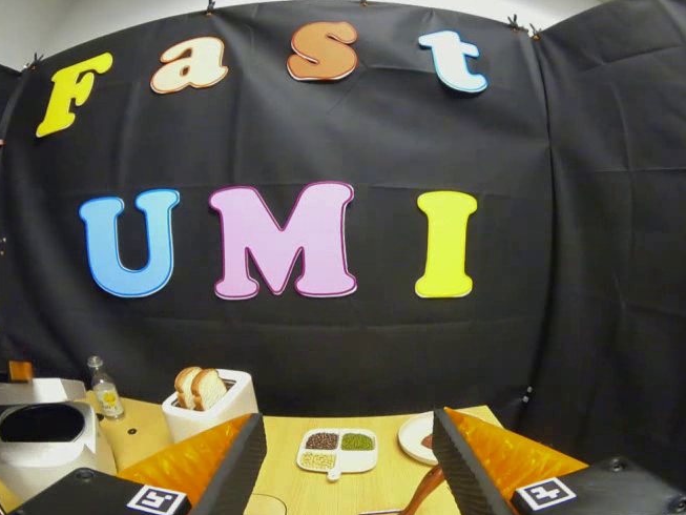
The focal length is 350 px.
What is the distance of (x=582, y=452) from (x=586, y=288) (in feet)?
1.836

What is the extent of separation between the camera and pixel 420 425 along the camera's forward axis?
648 millimetres

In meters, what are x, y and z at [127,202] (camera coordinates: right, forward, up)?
(-0.589, 0.777, 0.176)

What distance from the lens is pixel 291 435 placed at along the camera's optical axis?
656 mm

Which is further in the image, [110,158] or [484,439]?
[110,158]

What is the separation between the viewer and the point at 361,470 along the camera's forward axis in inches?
20.27

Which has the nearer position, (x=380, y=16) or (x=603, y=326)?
(x=603, y=326)

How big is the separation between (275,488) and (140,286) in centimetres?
67.2

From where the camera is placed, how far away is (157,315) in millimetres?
821

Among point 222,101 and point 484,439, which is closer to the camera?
point 484,439

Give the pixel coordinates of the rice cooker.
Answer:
(39, 453)

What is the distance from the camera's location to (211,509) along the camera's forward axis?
0.061m

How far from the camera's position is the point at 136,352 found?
815 millimetres

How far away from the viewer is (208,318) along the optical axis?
835 millimetres

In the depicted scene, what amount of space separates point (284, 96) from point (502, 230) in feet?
2.390

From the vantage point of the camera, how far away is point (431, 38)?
2.650ft

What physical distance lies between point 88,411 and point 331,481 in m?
0.483

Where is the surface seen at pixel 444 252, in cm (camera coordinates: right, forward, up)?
(26.7, 85.5, 1.5)
